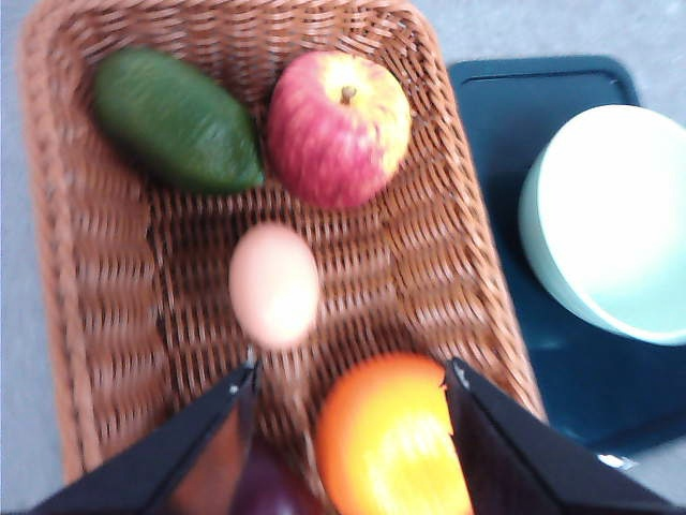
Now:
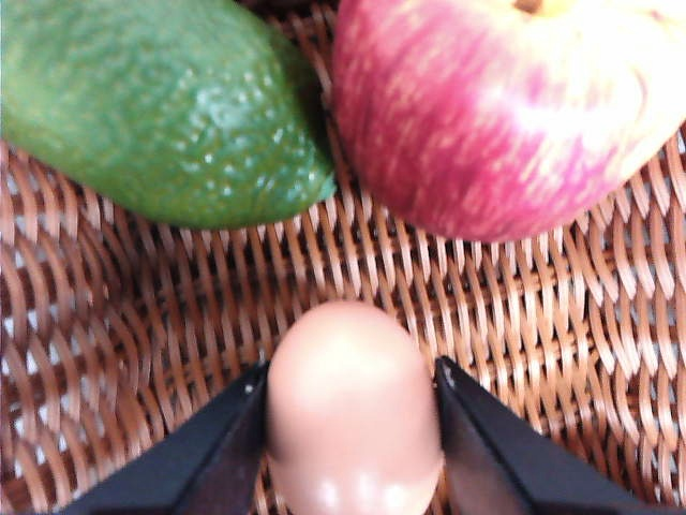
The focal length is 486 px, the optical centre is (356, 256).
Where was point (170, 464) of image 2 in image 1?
on the gripper
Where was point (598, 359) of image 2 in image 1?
[401, 287]
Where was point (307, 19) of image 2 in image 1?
[253, 109]
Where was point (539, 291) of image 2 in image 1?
[370, 250]
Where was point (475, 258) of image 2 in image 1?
[336, 229]
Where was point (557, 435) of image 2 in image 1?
[381, 326]
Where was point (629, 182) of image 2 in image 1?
[406, 191]
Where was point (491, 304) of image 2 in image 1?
[345, 254]
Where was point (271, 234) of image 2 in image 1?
[227, 209]
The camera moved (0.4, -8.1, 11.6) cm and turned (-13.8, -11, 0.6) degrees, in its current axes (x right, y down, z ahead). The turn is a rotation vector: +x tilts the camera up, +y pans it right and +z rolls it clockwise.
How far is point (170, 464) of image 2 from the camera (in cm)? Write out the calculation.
Match in image 1: it moves with the camera, so can't triangulate
Estimated depth: about 7.9 cm
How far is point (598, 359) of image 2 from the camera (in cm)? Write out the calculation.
Match in image 1: (401, 287)
Lens distortion: small
With the camera's turn undone = (401, 287) rotated by (13.8, 11, -0.6) degrees = (500, 167)
Parallax in y = 167 - 359 = -192 px
Pixels from centre = 167 - 256 = -89 px
Depth = (focal length * move down - pixels from centre * move ahead) / parallax = (486 * (-8.1) - (-89) * 11.6) / (-192) = (-3936.6 - (-1032.4)) / (-192) = -2904.2 / (-192) = 15.1 cm
